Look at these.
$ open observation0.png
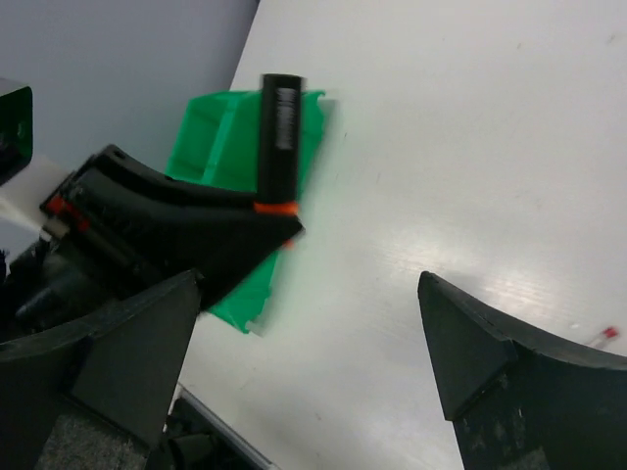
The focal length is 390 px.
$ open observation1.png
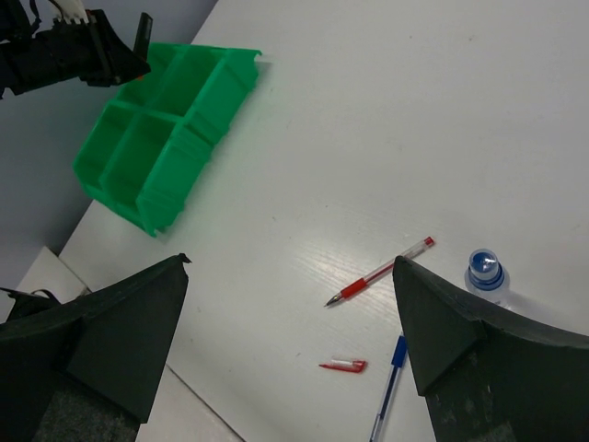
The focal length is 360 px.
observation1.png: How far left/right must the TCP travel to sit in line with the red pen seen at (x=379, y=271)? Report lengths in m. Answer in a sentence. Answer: The left/right gap between the gripper fingers and the red pen seen at (x=379, y=271) measures 0.088 meters right.
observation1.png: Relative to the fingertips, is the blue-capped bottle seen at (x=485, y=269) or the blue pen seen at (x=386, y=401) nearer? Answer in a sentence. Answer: In the comparison of the blue-capped bottle seen at (x=485, y=269) and the blue pen seen at (x=386, y=401), the gripper's nearest is the blue-capped bottle.
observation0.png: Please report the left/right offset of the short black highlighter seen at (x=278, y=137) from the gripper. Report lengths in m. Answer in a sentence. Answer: The left/right displacement of the short black highlighter seen at (x=278, y=137) relative to the tool tip is 0.019 meters left.
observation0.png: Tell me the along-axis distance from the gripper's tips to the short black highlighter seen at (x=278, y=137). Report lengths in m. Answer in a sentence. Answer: The short black highlighter seen at (x=278, y=137) lies ahead of the gripper tips, along the gripper axis, by 0.098 meters.
